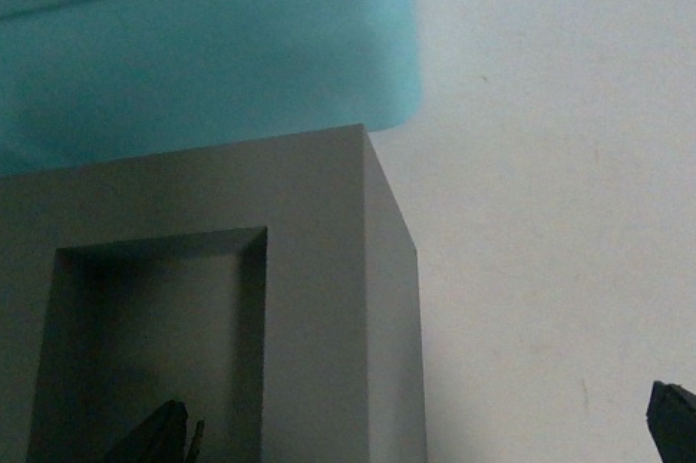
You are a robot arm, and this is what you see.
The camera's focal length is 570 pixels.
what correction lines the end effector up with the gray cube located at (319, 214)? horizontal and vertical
1.4 centimeters left, 2.4 centimeters up
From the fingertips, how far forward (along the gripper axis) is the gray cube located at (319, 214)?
~2.7 centimeters
